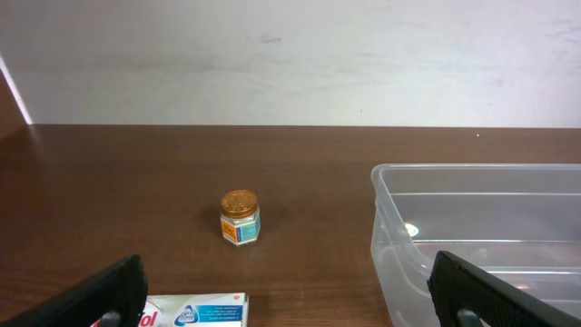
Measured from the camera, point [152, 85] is 595 mm away.
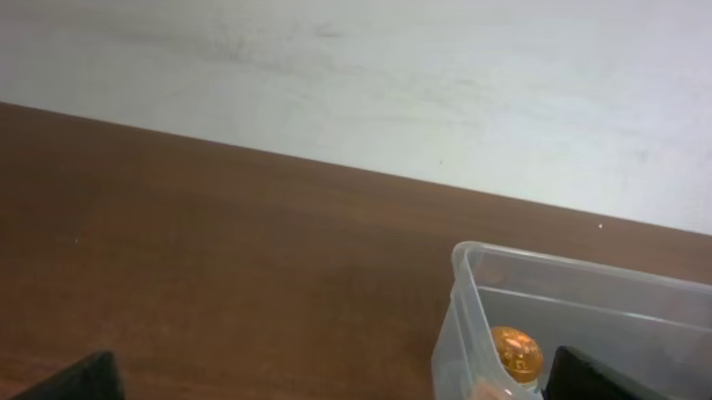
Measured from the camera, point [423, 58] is 581 mm away.
